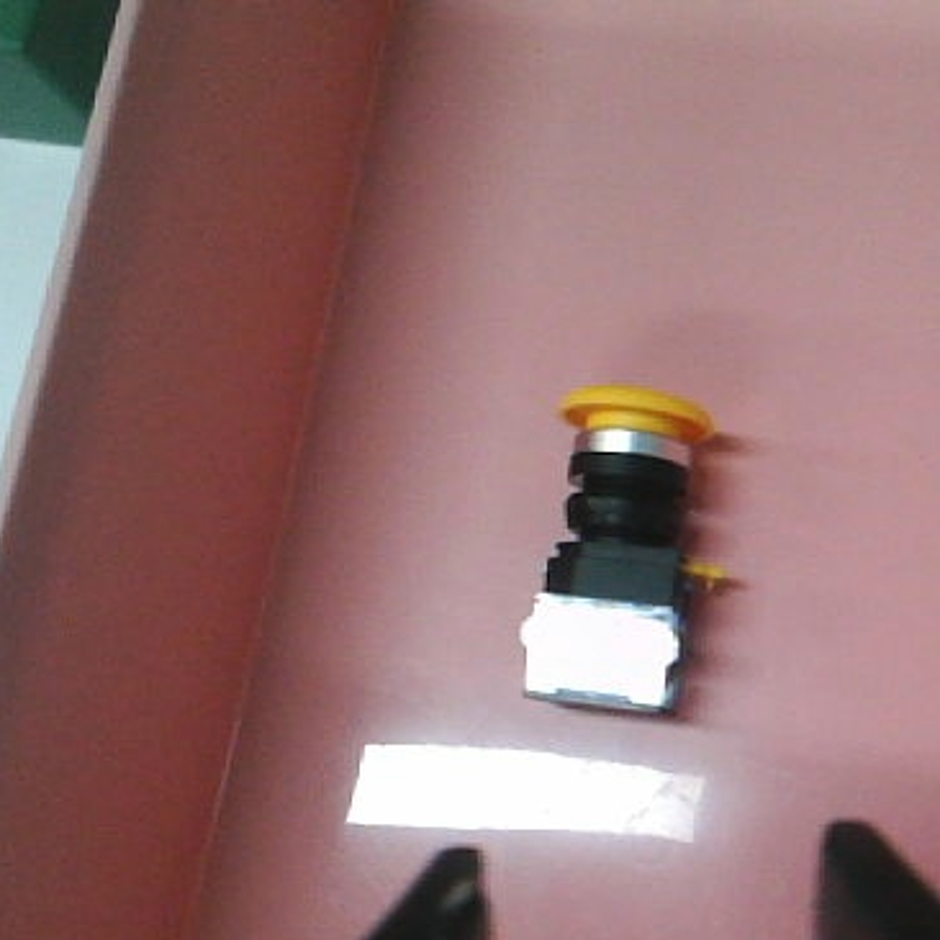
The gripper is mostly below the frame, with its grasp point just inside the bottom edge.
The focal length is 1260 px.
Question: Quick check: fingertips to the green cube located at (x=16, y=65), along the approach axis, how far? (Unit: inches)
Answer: Still 10.1 inches.

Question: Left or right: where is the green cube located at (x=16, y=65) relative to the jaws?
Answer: Left, no doubt.

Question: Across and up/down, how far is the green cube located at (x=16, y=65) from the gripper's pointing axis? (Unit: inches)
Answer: Move 6.6 inches to the left and 3.2 inches up.

